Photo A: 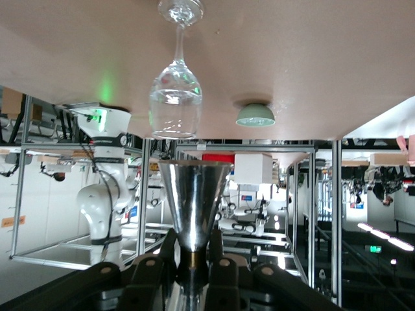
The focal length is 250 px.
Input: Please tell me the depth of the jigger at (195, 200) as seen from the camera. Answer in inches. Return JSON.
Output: {"answer_in": 4.8}
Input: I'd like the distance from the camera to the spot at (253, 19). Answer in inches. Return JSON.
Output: {"answer_in": 15.7}
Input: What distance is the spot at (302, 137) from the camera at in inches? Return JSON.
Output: {"answer_in": 56.0}
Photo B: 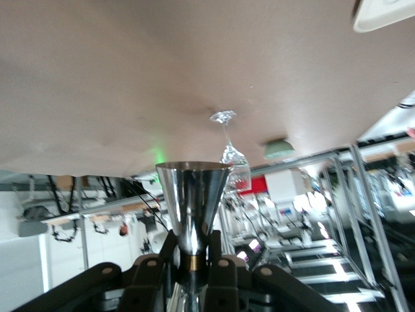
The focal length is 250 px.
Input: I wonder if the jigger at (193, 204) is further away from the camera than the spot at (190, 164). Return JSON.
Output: {"answer": false}
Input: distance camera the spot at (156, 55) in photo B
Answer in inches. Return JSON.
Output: {"answer_in": 13.9}
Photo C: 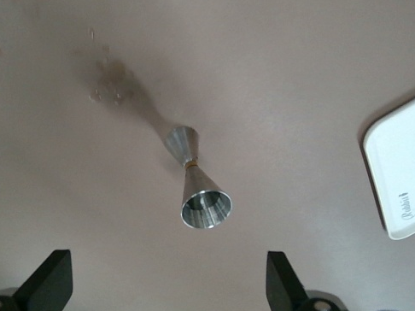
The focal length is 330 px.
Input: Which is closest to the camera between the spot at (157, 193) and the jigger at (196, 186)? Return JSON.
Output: {"answer": "jigger at (196, 186)"}
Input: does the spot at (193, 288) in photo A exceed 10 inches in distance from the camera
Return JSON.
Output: {"answer": false}
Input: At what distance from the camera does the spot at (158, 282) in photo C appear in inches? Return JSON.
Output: {"answer_in": 21.5}
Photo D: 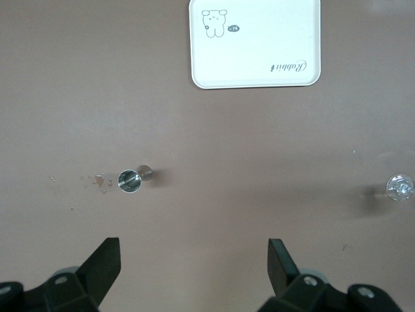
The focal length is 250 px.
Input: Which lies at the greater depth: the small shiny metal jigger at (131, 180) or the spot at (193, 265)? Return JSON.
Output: {"answer": "spot at (193, 265)"}
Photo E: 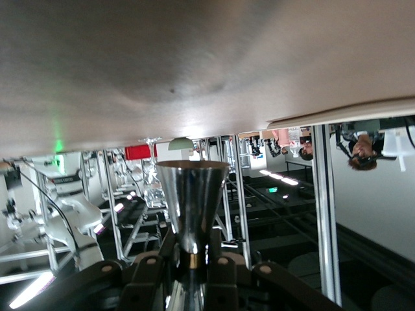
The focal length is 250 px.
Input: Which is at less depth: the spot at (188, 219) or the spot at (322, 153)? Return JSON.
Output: {"answer": "spot at (188, 219)"}
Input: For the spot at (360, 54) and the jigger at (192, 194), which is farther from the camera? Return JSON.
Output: {"answer": "jigger at (192, 194)"}
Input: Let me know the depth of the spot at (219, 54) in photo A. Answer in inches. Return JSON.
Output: {"answer_in": 20.3}
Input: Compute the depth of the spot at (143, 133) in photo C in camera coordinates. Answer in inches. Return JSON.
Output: {"answer_in": 14.6}
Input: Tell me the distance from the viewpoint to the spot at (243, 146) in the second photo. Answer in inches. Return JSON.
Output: {"answer_in": 41.7}
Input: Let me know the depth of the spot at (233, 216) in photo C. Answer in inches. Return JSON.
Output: {"answer_in": 19.5}
